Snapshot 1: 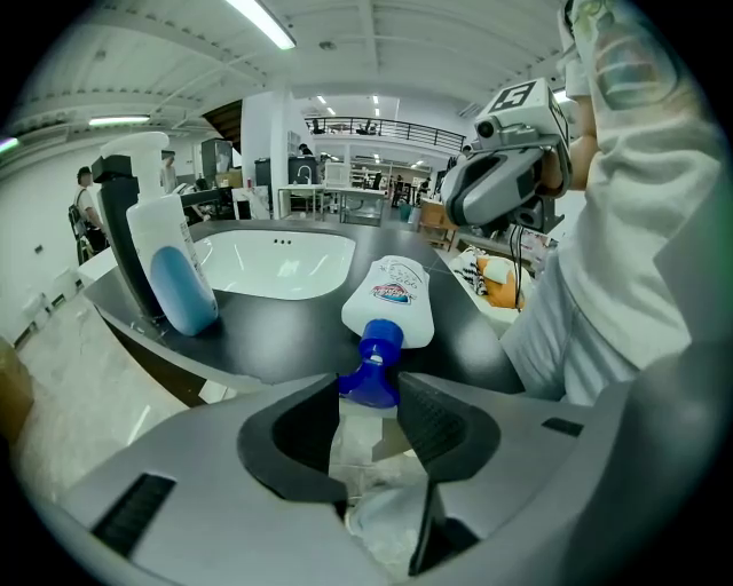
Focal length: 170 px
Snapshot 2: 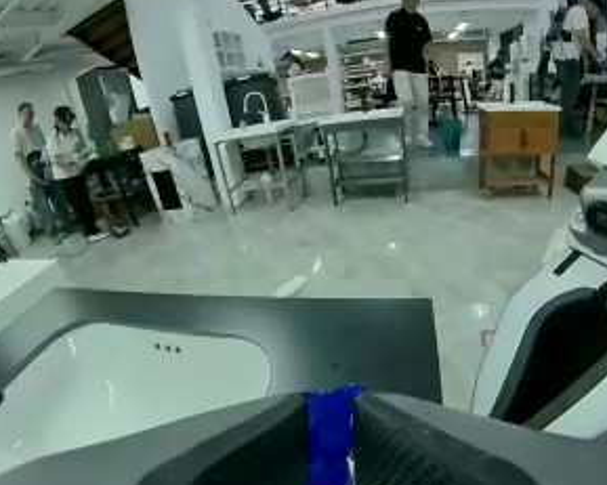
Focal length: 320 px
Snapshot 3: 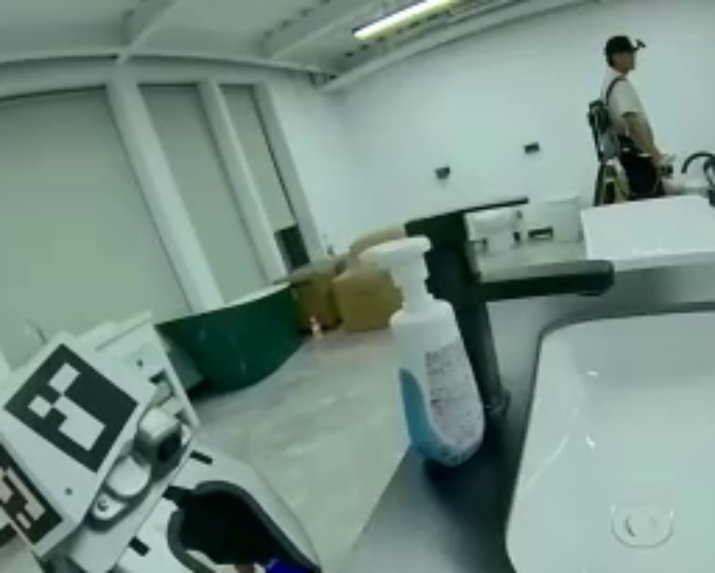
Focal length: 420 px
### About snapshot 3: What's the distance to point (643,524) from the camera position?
318mm

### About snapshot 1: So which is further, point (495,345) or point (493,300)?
Point (493,300)

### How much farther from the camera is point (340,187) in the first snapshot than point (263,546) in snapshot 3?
2612mm

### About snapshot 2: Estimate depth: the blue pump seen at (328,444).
104mm

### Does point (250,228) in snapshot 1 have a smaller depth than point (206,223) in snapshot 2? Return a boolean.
True

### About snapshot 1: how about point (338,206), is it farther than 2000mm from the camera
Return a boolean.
True

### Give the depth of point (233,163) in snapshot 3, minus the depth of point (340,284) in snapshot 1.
3820mm

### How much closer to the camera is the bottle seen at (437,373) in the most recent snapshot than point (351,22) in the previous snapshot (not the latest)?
3811mm

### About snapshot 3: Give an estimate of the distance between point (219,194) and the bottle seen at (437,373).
4047mm

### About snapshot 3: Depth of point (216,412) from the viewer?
2755mm

